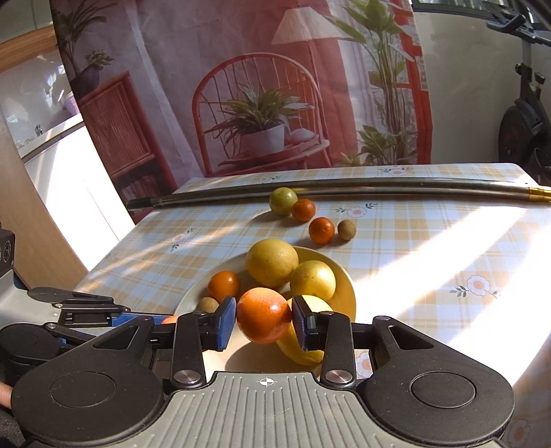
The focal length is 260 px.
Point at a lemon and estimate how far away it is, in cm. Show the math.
Pixel: (270, 262)
Edge pixels: (259, 282), (283, 241)
Apparent span = √((283 − 259)² + (282 − 241)²) = 48 px
True span ≈ 5.2 cm
Depth = focal length × true span ÷ apparent span = 260 × 5.2 ÷ 48 = 28.2 cm
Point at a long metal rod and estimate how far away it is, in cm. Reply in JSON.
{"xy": [358, 185], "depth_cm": 40.3}
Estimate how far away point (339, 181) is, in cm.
42.0
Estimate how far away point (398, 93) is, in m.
0.741
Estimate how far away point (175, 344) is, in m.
0.073
